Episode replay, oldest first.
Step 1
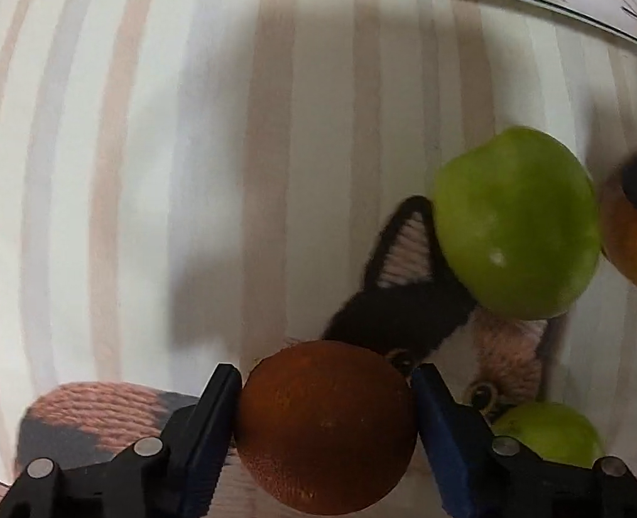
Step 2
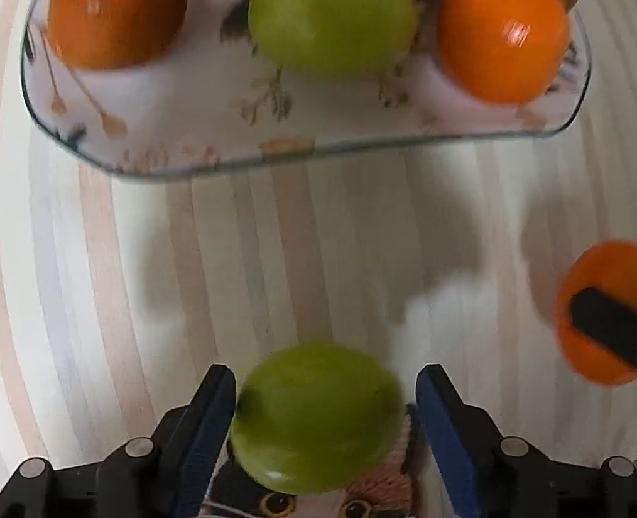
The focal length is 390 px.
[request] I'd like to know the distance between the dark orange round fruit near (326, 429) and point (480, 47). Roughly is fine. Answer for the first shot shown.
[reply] 16 cm.
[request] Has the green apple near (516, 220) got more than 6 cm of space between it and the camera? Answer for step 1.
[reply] Yes.
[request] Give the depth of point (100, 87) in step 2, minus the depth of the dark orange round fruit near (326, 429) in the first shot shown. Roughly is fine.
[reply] 4 cm.
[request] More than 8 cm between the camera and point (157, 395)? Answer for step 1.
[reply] Yes.
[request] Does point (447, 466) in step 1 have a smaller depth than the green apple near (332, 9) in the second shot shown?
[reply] Yes.
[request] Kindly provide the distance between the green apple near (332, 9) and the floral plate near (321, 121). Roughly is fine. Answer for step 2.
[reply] 5 cm.
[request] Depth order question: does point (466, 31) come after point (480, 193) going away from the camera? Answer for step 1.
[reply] Yes.
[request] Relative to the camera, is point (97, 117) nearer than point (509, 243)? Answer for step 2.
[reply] Yes.
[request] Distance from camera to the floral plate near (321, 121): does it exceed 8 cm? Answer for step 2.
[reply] Yes.
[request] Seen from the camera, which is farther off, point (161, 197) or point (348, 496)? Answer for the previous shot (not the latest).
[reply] Point (161, 197).
